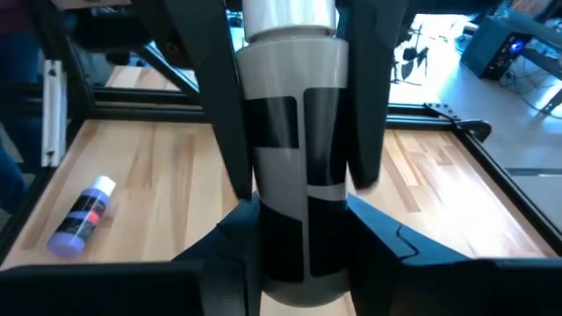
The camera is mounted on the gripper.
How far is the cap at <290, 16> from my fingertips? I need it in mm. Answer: 66
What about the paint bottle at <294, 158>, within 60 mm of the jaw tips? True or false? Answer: True.
